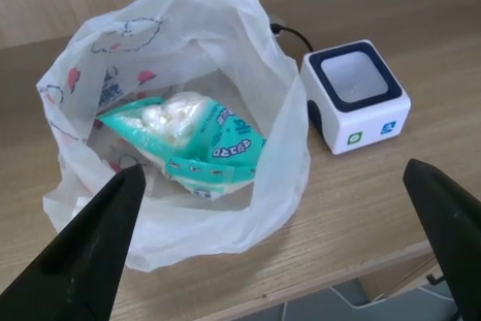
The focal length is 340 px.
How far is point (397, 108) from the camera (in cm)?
37.1
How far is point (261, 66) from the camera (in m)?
0.366
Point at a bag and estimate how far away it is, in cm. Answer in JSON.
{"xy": [178, 43], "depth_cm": 42.4}
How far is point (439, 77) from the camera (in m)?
0.475
